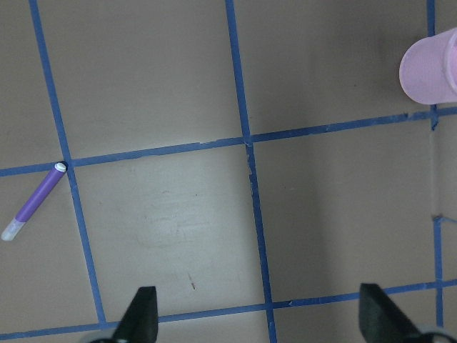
(1) Judged from the camera's view, is the sentence 'the cup is not on the gripper's right' false or true?
Solution: False.
(2) Swinging the camera left or right: which one points it more at the cup?
Solution: Right.
